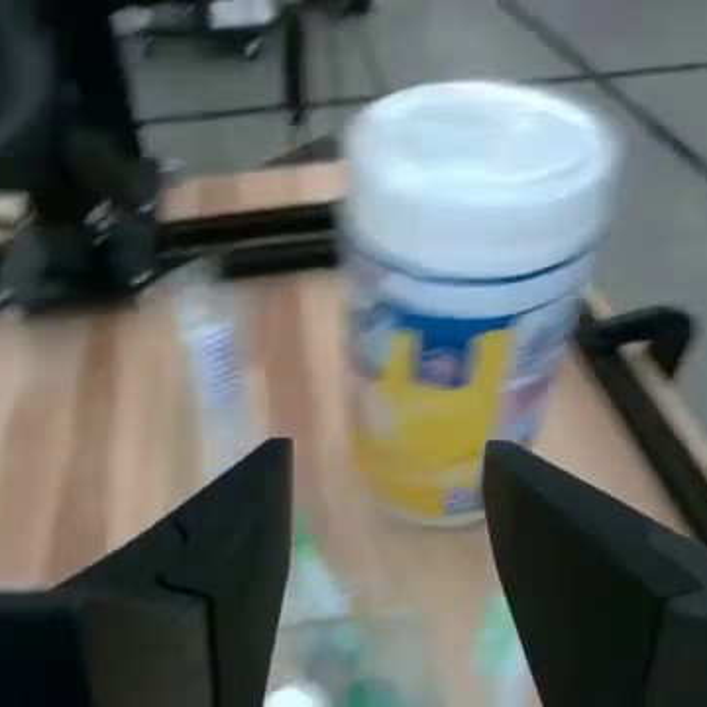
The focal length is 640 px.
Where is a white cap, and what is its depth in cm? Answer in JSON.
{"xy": [482, 158], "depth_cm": 23.5}
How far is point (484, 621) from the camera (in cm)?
32.6
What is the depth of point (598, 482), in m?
0.382
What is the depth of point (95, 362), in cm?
47.1
